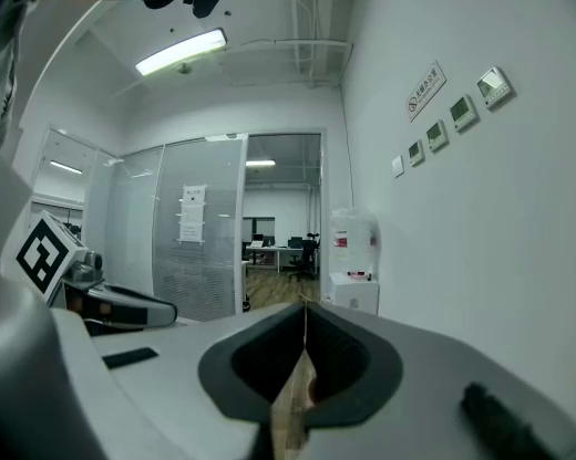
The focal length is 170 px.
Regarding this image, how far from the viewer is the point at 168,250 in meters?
1.857

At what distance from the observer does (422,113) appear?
0.443 meters

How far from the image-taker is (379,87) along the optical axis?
748mm

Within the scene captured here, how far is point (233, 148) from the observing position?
6.047ft

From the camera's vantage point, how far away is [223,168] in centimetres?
183.8

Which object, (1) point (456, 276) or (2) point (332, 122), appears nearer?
(1) point (456, 276)

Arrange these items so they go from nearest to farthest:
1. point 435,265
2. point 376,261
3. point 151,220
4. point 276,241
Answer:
point 435,265, point 376,261, point 151,220, point 276,241

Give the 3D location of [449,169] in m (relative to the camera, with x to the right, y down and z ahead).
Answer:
(0.506, -0.185, 0.371)

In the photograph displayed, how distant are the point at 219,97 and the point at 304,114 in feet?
4.181

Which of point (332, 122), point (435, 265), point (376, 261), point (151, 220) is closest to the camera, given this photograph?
point (435, 265)

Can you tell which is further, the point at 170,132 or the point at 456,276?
the point at 170,132

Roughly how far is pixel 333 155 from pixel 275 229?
311.4cm

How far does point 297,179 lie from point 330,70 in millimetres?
2844

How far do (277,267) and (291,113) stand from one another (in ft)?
12.448

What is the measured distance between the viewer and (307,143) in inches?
126.90

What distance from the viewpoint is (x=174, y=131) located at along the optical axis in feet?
6.433

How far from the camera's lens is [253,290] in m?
3.205

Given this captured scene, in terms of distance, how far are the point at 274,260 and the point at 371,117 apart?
14.180ft

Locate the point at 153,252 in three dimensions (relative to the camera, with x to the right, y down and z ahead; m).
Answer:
(-1.729, 0.311, 1.881)

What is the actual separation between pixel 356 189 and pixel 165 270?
233.9 centimetres

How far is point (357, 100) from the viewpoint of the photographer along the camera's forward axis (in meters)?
1.179

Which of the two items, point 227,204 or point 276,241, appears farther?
point 276,241

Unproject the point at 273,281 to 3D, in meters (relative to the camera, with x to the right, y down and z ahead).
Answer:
(-0.356, 1.198, 3.853)
